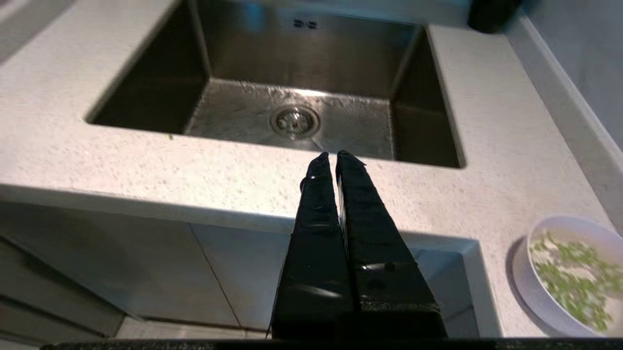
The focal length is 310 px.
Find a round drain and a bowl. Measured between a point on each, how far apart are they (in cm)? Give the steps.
Round drain: pixel (295, 123), depth ≈ 71.4 cm
Bowl: pixel (570, 229), depth ≈ 31.0 cm
Difference in the image plane ≈ 34.7 cm
Depth difference = 71.4 − 31.0 = 40.4 cm
Distance = √(difference in the image plane² + depth difference²) = √(34.7² + 40.4²) = 53.3 cm
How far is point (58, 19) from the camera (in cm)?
49.2
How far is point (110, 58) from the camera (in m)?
0.455
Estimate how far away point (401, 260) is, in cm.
8.1
